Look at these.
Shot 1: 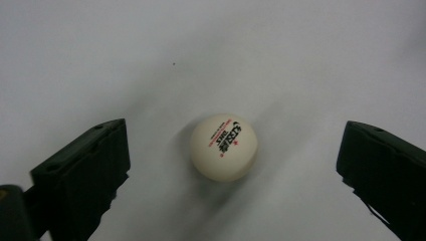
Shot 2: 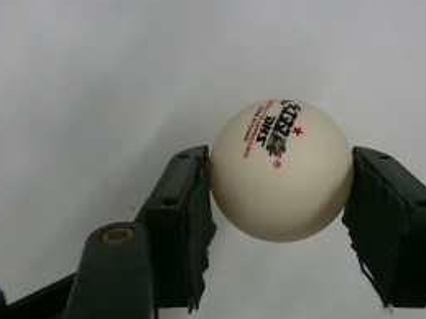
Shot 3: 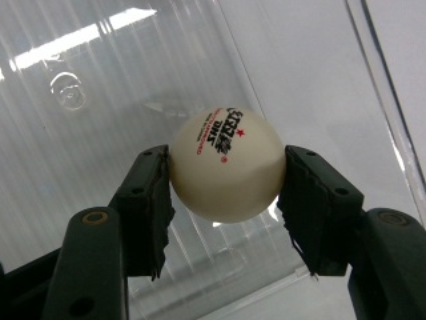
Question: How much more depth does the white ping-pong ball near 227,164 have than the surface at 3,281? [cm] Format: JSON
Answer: {"answer_cm": 3.4}

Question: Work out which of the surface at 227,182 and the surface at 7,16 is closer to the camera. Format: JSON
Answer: {"answer": "surface at 227,182"}

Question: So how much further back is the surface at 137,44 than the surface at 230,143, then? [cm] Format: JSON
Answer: {"answer_cm": 3.5}

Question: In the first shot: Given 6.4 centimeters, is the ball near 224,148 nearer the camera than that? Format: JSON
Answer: {"answer": false}

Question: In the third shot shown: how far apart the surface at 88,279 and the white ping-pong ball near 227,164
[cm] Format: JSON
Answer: {"answer_cm": 5.0}

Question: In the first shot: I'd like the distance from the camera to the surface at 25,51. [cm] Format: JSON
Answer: {"answer_cm": 15.1}

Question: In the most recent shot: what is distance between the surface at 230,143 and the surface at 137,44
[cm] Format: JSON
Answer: {"answer_cm": 6.9}

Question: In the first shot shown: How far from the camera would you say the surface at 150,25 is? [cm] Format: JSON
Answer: {"answer_cm": 16.5}

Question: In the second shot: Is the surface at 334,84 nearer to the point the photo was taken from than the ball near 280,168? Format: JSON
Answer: {"answer": false}

